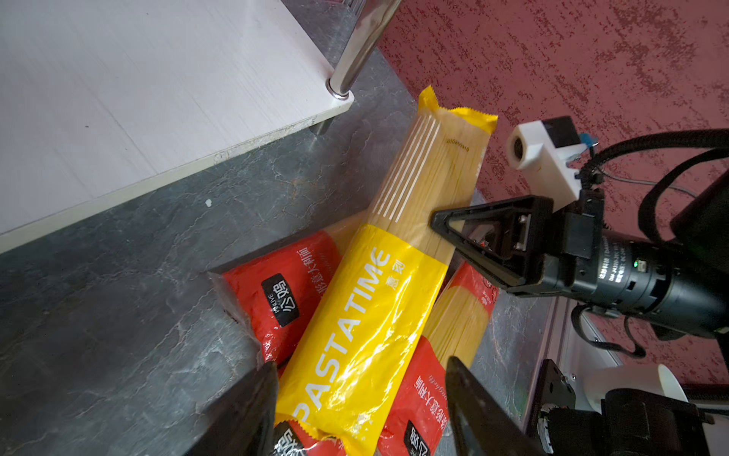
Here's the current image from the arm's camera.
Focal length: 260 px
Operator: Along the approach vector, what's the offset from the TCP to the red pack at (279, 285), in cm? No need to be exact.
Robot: Approximately 12 cm.
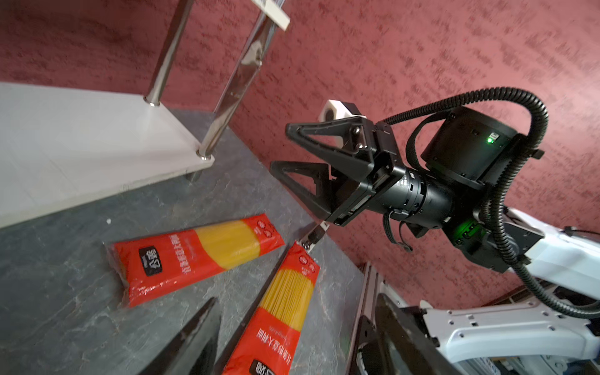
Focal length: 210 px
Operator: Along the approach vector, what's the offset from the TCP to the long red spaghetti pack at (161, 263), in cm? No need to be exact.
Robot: Approximately 16 cm.
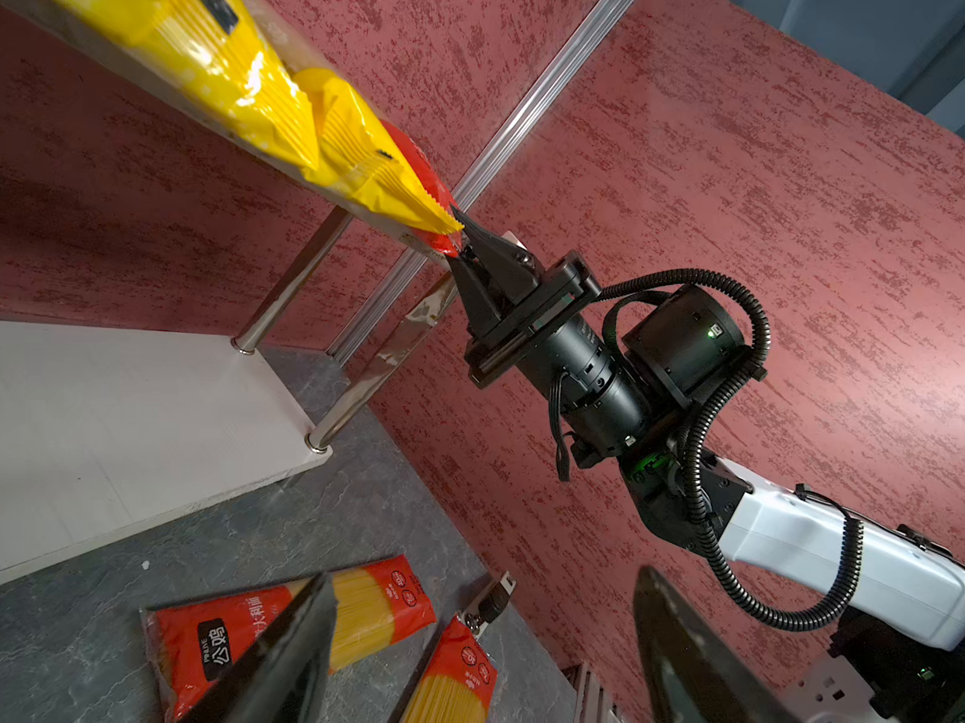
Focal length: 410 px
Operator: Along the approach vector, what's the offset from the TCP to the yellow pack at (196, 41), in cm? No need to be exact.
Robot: Approximately 5 cm.
